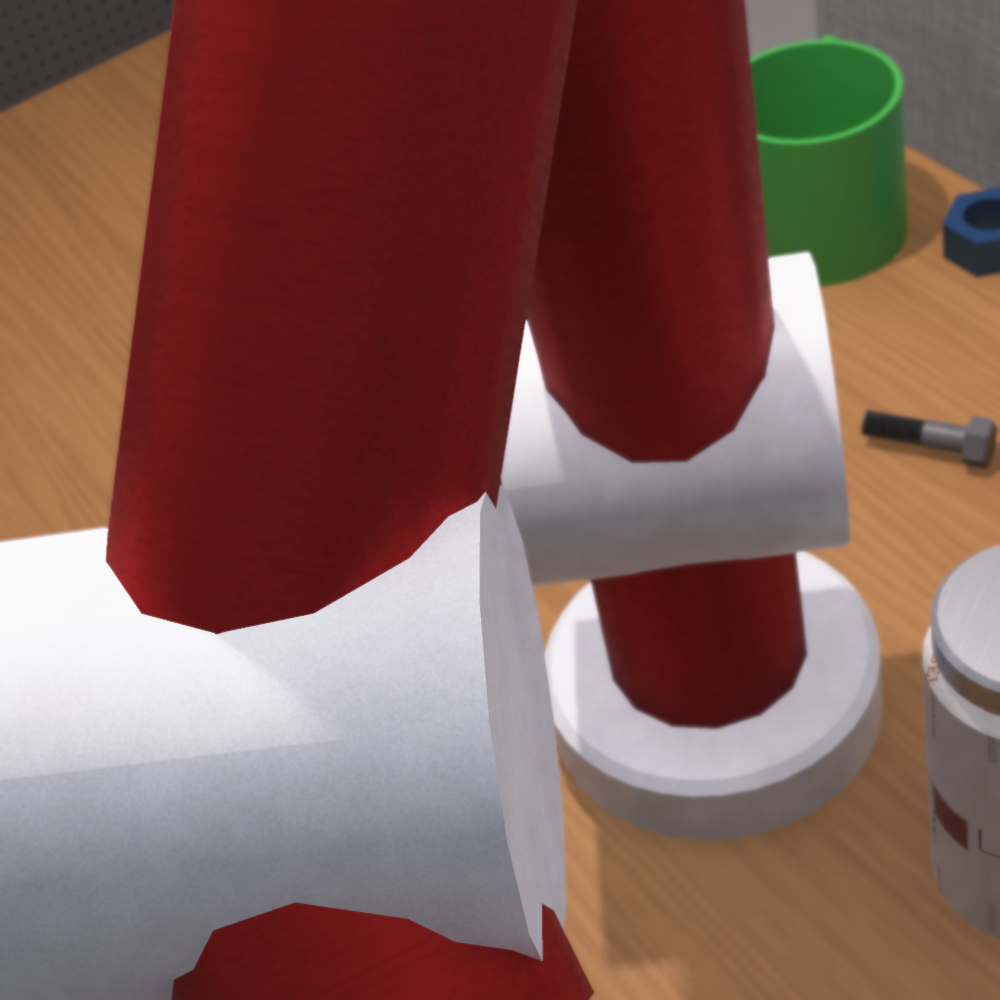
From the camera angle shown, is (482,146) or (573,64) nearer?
(482,146)

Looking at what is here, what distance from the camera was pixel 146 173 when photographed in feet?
3.47

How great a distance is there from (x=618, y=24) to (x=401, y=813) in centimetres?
19.2

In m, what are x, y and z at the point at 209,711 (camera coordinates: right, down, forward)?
(-0.050, 0.037, 0.321)

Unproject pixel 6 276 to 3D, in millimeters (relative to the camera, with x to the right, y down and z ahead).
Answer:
(-269, -122, 1010)

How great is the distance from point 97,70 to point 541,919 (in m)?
0.92

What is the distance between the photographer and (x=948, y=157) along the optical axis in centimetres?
145.1

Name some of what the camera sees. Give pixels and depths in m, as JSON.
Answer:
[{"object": "mug", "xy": [838, 174], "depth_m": 0.832}]

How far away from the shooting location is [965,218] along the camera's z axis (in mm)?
869

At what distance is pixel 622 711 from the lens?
26.56 inches

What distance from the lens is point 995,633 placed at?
0.54 metres

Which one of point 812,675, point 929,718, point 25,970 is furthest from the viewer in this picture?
point 812,675

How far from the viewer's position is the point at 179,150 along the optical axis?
0.33m

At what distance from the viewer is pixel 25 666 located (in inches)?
12.96

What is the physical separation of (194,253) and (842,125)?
637 mm

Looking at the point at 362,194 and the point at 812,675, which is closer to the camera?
the point at 362,194

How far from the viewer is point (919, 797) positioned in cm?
66.7

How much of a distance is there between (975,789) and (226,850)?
0.31m
